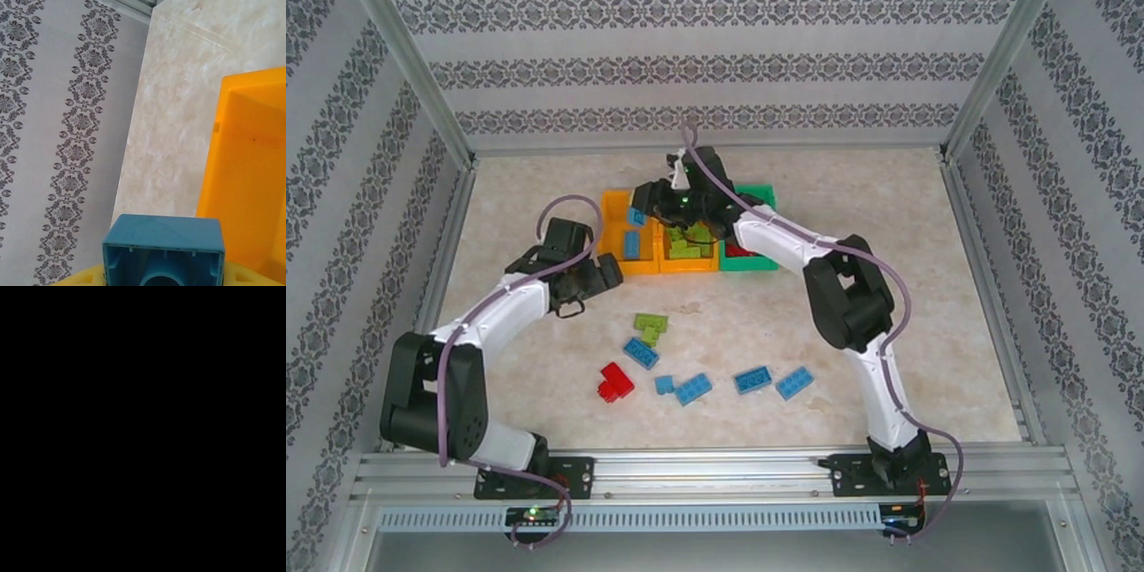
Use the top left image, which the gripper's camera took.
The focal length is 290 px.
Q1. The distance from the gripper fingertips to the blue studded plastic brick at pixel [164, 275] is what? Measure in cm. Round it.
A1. 2 centimetres

